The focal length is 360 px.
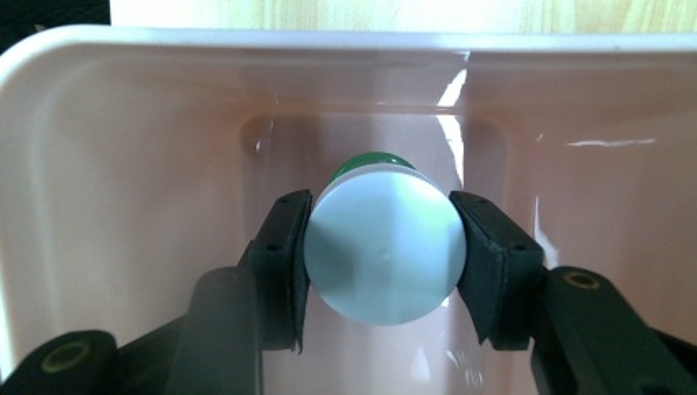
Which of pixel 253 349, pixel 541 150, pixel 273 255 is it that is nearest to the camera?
pixel 253 349

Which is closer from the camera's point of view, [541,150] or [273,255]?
[273,255]

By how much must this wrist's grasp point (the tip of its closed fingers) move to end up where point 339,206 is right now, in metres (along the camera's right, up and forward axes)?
(-0.011, 0.004, -0.028)

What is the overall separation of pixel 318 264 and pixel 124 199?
0.224 feet

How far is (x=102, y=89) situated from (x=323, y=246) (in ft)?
0.21

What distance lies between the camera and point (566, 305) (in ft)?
0.20

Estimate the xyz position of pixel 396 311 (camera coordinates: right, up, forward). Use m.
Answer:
(0.012, -0.028, 0.088)

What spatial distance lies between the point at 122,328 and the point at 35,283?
0.03m

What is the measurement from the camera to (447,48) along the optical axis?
63mm

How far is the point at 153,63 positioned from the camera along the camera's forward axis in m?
0.08

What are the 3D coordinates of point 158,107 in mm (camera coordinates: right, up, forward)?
(-59, 28, 111)

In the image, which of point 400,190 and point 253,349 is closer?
point 253,349

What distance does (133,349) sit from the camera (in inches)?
2.44

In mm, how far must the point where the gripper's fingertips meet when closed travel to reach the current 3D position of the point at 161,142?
79

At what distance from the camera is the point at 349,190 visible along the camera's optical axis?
0.08 meters

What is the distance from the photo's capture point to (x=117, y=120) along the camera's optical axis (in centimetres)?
9.6

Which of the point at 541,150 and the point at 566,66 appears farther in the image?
the point at 541,150

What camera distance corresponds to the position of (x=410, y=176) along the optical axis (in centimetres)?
8.4

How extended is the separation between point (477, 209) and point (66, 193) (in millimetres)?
102

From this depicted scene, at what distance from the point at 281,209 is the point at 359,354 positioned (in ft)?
0.51

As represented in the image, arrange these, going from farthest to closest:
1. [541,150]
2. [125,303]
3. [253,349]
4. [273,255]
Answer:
[541,150] → [125,303] → [273,255] → [253,349]

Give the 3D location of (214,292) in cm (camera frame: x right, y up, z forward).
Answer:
(-2.4, -1.7, 6.5)

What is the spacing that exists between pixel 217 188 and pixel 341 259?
11.5cm

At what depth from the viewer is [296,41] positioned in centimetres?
6.4

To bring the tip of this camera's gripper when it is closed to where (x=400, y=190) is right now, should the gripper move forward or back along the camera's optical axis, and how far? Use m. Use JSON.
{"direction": "back", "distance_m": 0.028}

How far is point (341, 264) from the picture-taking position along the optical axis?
0.09 meters

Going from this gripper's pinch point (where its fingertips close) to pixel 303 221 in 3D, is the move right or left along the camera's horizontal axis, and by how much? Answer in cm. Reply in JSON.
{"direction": "left", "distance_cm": 2.0}
